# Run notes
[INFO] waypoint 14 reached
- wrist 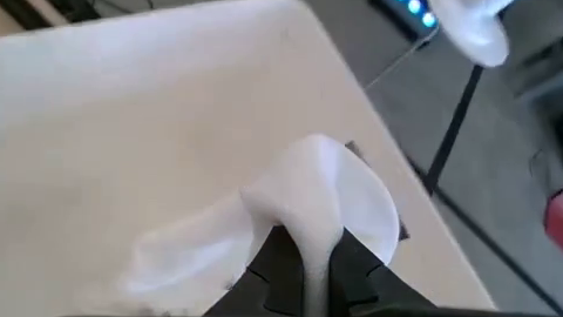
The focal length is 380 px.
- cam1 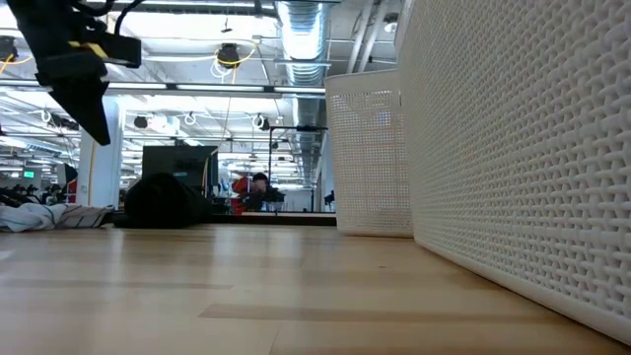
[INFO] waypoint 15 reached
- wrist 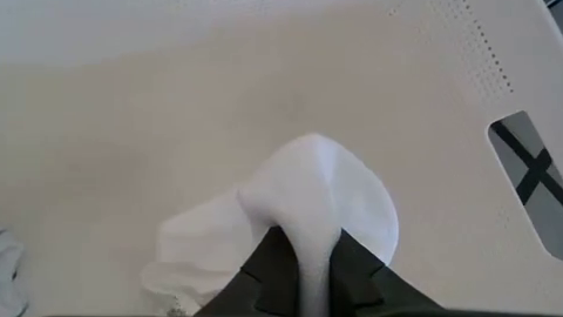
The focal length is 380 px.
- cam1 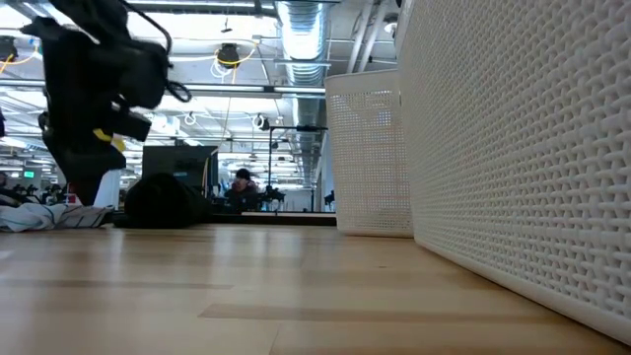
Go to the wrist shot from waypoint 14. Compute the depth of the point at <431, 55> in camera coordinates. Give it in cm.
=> It's 219.8 centimeters away.
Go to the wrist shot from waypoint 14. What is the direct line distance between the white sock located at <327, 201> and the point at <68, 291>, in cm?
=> 27.9 centimeters
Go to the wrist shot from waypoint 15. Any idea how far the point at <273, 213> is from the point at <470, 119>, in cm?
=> That's roughly 15.7 centimeters.
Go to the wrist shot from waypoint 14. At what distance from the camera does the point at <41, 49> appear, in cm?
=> I'd estimate 17.1 centimeters.
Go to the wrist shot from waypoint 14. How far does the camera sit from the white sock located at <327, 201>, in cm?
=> Estimated at 9.8 centimeters.
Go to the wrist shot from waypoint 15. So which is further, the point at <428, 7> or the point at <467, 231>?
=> Looks like the point at <467, 231>.
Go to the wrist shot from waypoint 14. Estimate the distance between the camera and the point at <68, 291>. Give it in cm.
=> 28.7 centimeters, roughly.
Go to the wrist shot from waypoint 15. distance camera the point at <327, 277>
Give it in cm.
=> Depth: 7.9 centimeters.
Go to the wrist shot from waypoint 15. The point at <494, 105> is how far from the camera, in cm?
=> 20.0 centimeters from the camera.
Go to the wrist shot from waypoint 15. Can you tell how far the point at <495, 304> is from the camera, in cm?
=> The camera is 24.1 centimeters from the point at <495, 304>.
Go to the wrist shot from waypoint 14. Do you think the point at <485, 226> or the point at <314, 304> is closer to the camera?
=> The point at <314, 304> is closest.
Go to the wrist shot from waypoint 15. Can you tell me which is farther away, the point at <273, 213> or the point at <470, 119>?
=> The point at <470, 119>, it's more distant.
